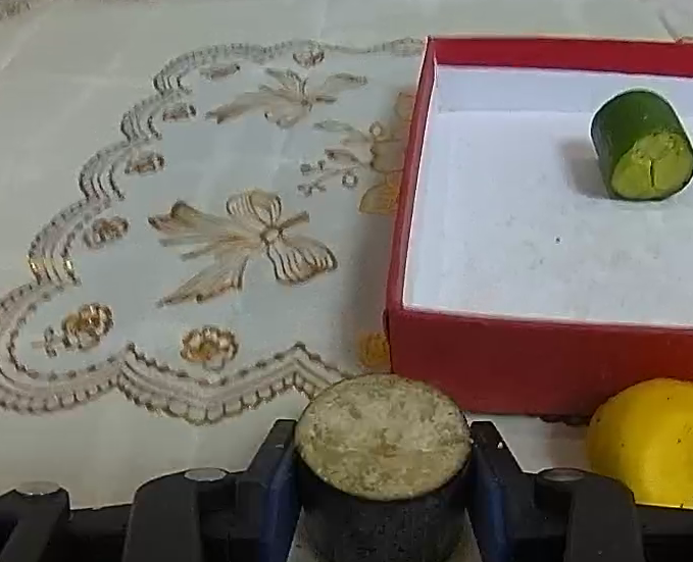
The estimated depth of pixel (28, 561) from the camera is 8 centimeters.
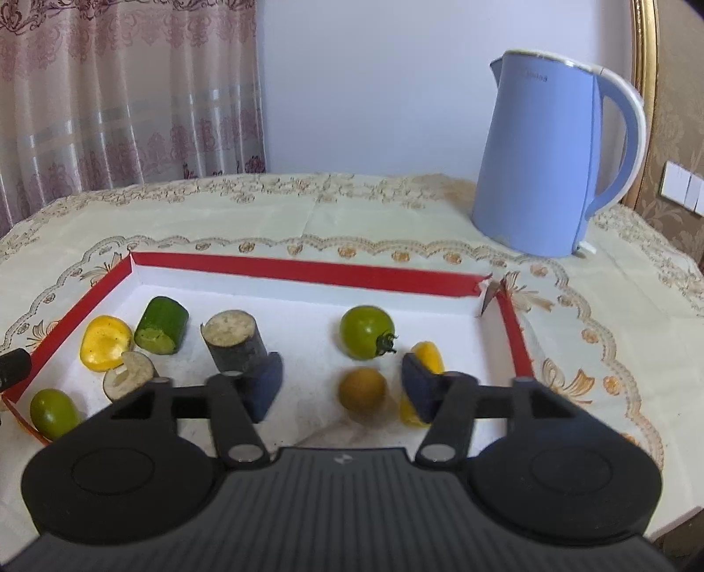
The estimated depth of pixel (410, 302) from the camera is 24 centimeters.
